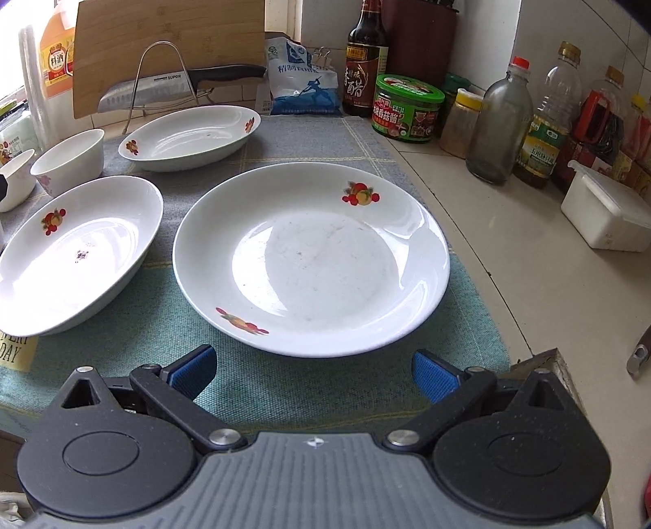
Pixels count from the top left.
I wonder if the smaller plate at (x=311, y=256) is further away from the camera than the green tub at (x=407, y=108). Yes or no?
No.
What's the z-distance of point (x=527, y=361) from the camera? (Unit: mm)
171 mm.
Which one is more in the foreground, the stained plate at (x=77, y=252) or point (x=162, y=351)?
Point (x=162, y=351).
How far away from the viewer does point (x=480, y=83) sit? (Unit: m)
0.337 m.
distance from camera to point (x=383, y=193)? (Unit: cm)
23.8 cm.
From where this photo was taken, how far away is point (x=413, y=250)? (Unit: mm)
208 mm.
